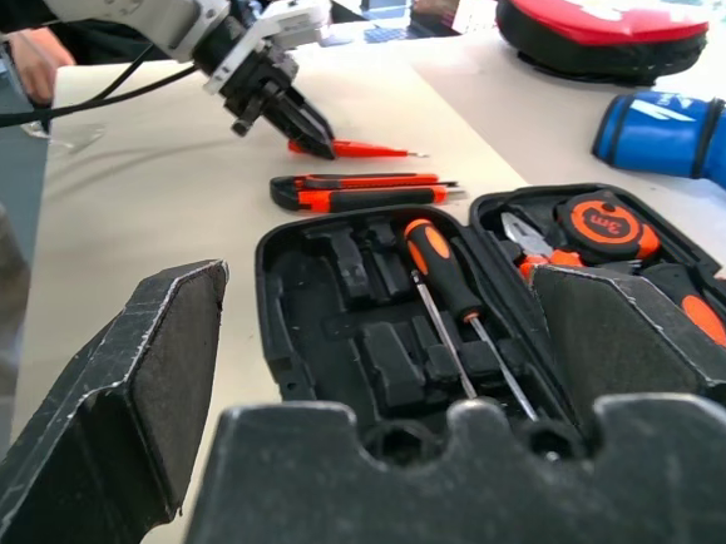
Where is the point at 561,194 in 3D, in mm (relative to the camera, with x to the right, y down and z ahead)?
(147, -58, 372)

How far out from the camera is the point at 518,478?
0.148ft

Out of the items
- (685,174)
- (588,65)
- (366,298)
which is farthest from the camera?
(588,65)

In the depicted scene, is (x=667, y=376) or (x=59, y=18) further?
(x=59, y=18)

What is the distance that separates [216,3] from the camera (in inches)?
13.48

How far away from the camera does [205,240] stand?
1.131ft

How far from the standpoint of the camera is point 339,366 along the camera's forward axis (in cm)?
26.9

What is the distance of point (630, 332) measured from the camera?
0.231ft

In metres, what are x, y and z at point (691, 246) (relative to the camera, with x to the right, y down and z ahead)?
(0.217, -0.017, 0.331)

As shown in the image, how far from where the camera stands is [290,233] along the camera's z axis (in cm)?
31.8

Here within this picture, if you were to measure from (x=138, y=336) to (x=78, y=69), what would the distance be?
0.589m

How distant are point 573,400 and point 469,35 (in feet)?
2.225

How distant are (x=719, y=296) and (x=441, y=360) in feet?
0.590

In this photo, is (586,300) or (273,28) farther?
(273,28)

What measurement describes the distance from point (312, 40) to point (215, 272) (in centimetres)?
31.7

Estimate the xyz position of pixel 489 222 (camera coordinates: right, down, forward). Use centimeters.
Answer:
(9.1, -3.6, 36.0)

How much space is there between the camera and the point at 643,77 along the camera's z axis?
0.544m

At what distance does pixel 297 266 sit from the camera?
31.5 centimetres

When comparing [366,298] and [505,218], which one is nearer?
[366,298]

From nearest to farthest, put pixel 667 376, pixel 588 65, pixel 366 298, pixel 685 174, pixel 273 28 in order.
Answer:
pixel 667 376
pixel 366 298
pixel 273 28
pixel 685 174
pixel 588 65

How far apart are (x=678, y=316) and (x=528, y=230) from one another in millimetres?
285

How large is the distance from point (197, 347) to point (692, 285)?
1.089ft

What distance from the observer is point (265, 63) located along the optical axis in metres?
0.354
